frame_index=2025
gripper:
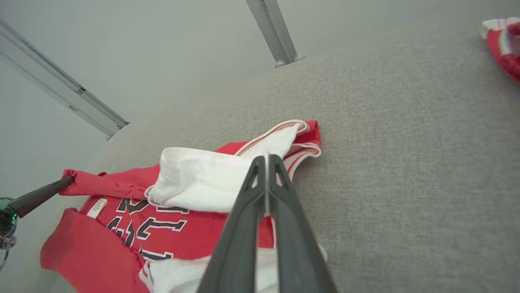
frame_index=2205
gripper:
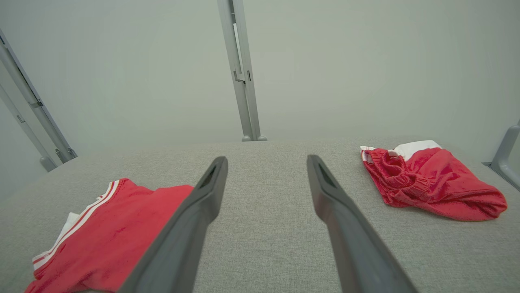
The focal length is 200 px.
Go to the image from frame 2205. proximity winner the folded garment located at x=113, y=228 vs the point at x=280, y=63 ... folded garment located at x=113, y=228
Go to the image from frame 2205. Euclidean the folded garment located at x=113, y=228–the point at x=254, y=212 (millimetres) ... 197
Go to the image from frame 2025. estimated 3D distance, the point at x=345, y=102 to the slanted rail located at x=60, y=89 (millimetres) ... 1329
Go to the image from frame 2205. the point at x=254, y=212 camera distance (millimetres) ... 304
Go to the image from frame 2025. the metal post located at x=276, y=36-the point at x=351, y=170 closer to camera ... point at x=351, y=170
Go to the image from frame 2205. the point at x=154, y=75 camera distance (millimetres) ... 795
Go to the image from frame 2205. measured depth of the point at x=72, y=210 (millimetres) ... 367
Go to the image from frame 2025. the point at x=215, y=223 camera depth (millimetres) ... 180
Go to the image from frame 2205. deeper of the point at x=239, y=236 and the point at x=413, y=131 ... point at x=413, y=131
